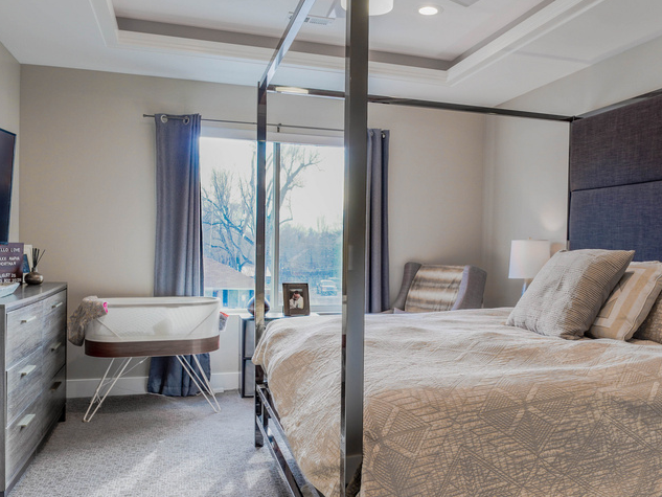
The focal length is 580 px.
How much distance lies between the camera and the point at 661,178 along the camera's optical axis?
291cm

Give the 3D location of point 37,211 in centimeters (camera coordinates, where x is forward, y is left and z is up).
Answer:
(452, 211, 26)

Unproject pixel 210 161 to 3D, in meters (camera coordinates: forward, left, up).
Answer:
(4.84, 0.95, 0.70)

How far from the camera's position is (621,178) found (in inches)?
126

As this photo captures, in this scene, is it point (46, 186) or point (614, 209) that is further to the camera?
point (46, 186)

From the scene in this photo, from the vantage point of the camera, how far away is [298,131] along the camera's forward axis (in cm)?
495

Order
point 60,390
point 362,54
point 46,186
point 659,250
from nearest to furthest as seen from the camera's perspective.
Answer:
point 362,54 → point 659,250 → point 60,390 → point 46,186

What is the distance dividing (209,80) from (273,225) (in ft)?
4.06

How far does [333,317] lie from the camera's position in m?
2.98

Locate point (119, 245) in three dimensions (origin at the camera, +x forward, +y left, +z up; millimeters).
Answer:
(4633, 1584, 19)

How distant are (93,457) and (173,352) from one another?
0.78 metres

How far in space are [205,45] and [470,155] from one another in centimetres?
253

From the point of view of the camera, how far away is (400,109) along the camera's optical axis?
5145 millimetres

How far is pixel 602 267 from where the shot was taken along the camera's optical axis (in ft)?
8.28

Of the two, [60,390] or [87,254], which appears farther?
[87,254]

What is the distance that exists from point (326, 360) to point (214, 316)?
79.1 inches

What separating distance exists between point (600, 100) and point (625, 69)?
27cm

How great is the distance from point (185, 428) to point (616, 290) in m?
2.70

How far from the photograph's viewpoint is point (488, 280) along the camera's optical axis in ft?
16.6

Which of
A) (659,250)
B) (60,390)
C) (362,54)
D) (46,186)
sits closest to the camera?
(362,54)

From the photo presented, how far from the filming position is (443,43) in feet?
13.6

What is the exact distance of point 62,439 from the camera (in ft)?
11.6

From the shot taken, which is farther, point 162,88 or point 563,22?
point 162,88
